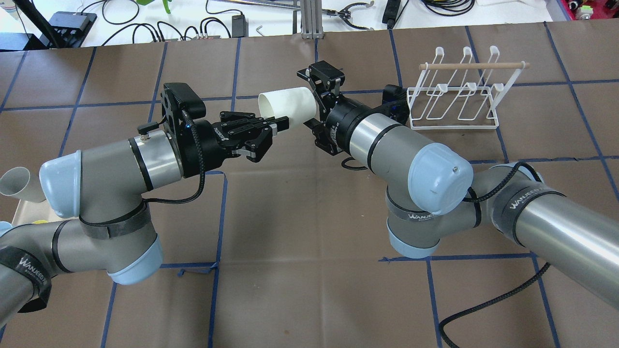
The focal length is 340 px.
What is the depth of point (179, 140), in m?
0.44
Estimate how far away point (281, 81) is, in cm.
100.9
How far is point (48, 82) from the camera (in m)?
1.06
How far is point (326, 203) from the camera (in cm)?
84.3
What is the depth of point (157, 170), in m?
0.44
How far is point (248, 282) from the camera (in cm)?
77.6
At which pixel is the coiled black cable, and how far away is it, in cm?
(445, 7), 120.8 cm
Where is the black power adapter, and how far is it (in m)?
(239, 23), 1.216 m
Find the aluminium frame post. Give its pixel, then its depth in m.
(311, 26), 1.027 m
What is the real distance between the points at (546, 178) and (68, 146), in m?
1.28
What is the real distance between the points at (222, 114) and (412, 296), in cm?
55.2
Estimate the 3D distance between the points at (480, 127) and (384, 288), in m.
0.50
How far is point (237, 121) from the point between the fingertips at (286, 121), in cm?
8.2
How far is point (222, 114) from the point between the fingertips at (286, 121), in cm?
10.3
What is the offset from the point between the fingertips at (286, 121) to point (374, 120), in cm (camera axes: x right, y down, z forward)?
12.6, 1.5, -10.7
